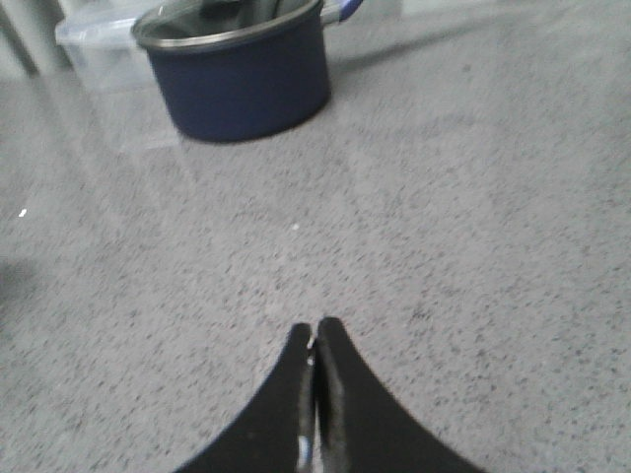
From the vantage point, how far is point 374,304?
0.926 ft

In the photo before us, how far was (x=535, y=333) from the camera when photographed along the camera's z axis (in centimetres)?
24.6

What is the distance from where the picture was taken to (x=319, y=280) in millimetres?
307

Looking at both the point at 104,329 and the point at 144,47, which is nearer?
the point at 104,329

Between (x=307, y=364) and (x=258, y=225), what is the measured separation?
280mm

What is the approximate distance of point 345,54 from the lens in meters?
0.600

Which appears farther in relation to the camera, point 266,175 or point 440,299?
point 266,175

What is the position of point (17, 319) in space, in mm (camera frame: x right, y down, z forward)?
(-194, 62, 322)

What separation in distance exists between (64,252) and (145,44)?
0.628 feet

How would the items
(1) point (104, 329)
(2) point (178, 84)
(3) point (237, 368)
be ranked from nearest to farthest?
(3) point (237, 368), (1) point (104, 329), (2) point (178, 84)

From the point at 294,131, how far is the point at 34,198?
0.815ft

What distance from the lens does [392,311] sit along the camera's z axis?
0.275 m

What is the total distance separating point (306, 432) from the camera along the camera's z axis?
0.072 metres

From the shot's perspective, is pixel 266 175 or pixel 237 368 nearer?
pixel 237 368

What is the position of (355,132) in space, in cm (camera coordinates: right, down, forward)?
(3.9, -8.4, 43.8)

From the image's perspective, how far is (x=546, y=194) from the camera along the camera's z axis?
323 millimetres

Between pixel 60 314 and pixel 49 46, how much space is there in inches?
20.40

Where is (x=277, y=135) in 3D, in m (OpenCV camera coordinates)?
(-0.033, -0.085, 0.458)

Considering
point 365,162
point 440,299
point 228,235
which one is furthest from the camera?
point 365,162

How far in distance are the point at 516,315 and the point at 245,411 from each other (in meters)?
0.216

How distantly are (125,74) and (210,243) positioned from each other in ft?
1.351

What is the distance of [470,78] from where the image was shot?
0.487 m

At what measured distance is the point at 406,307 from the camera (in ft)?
0.903
